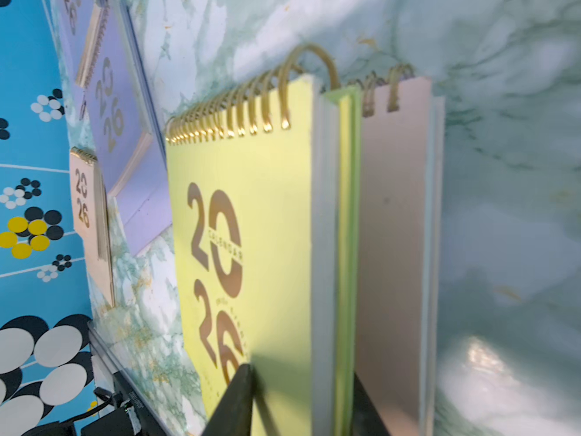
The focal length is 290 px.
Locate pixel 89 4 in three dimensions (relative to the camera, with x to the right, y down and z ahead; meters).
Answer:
(-0.235, -0.232, 0.333)

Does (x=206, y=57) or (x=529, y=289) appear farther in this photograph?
(x=206, y=57)

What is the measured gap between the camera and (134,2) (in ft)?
0.880

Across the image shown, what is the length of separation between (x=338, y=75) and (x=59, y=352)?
75.4cm

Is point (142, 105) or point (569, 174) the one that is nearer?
point (569, 174)

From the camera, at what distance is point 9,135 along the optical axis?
0.519 meters

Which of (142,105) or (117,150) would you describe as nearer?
(142,105)

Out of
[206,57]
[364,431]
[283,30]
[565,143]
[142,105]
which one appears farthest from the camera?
[142,105]

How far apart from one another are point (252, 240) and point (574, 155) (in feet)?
0.308

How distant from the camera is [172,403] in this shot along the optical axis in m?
0.310

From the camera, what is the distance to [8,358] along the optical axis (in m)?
0.545

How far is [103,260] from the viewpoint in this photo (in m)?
0.428

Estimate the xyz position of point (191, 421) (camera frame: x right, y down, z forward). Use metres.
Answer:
(-0.096, 0.183, 0.283)

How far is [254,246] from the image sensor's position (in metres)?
0.084

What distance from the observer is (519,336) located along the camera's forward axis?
0.097m

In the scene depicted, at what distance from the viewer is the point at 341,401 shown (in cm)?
6.8

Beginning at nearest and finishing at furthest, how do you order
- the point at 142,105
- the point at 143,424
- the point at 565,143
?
the point at 565,143, the point at 142,105, the point at 143,424

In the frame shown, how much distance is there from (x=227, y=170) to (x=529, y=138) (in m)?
0.094

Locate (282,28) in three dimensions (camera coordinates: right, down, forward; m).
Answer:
(-0.004, -0.092, 0.151)

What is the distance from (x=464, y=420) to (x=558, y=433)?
0.027 m

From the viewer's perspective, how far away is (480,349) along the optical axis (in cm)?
10.5

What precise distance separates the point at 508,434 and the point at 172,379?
0.966 feet

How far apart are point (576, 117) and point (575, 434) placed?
0.088m
